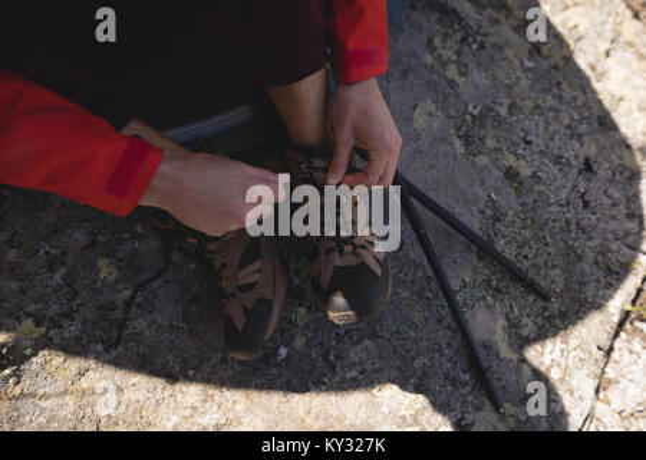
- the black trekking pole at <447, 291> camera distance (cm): 73
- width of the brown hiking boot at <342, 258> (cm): 10
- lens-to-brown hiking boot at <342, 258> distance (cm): 67
